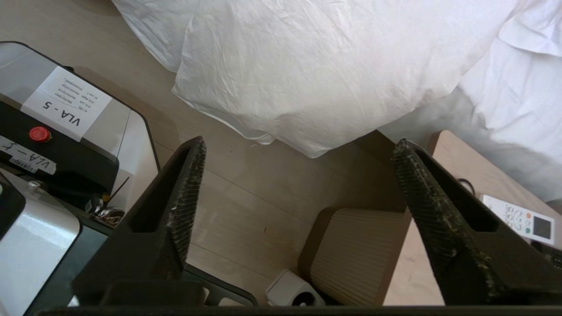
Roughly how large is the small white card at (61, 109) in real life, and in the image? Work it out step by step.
Physical size ≈ 9.9 cm
Edges: (51, 127), (80, 79)
Apparent size = √((80 - 51)² + (127 - 79)²) = 56 px
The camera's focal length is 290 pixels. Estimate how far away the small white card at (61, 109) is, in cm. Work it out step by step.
Distance = focal length · physical size / apparent size = 290 · 9.9 / 56 = 51.3 cm
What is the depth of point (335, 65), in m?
0.397
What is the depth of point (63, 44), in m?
0.730
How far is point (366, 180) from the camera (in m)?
1.039
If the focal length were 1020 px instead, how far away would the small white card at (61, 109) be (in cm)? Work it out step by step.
Distance = focal length · physical size / apparent size = 1020 · 9.9 / 56 = 180.3 cm
